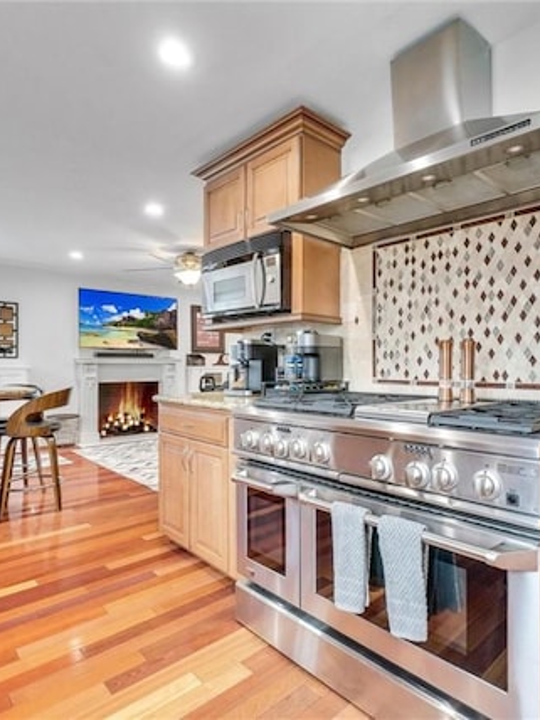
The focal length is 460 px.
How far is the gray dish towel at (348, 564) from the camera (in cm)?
144.6
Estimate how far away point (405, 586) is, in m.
1.303
